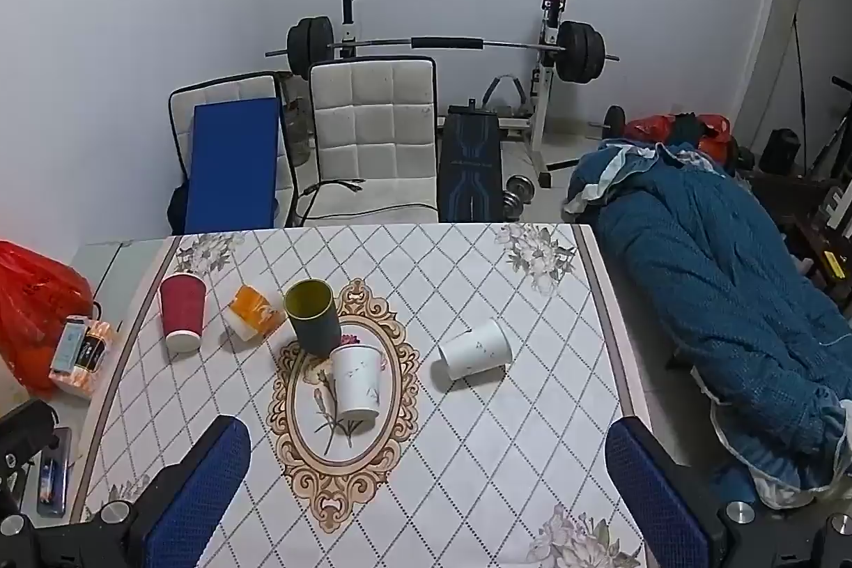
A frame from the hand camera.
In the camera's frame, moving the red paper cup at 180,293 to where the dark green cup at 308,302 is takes 23.0 cm to the right, 1.4 cm down and 2.6 cm back.
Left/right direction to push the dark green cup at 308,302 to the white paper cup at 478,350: right.
